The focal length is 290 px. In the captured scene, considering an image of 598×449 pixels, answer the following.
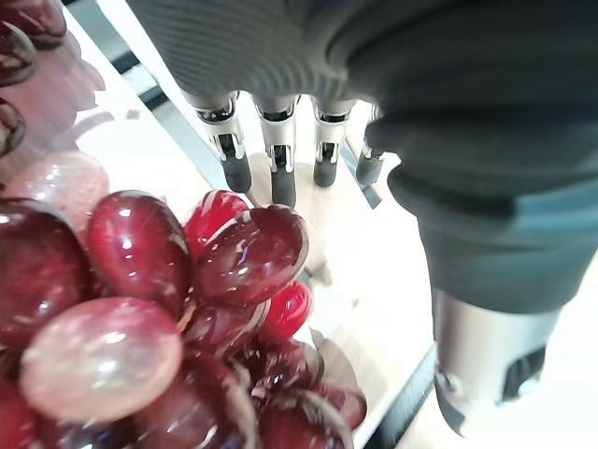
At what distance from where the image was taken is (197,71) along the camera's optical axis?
0.09 m

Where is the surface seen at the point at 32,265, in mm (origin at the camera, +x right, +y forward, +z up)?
(-75, 80, -7)

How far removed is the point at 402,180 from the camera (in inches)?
2.63

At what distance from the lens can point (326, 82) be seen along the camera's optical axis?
2.90 inches

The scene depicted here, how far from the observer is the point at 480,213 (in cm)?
5.3

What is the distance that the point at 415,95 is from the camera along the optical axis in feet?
0.16

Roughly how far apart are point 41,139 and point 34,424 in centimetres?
10.1

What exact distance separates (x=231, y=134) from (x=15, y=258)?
0.09 metres

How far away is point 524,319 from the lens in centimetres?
6.3

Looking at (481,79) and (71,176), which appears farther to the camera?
(71,176)

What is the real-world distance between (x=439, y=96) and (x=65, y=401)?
10.8 cm

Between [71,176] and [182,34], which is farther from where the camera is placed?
[71,176]

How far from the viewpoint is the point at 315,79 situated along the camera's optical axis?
7.4cm

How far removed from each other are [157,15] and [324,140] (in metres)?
0.09

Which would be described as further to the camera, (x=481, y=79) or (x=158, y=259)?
(x=158, y=259)

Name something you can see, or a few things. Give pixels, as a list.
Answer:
- grapes [141, 280]

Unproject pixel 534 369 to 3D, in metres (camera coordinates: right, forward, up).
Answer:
(0.057, 0.073, -0.032)

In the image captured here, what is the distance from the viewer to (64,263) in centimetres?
8.4
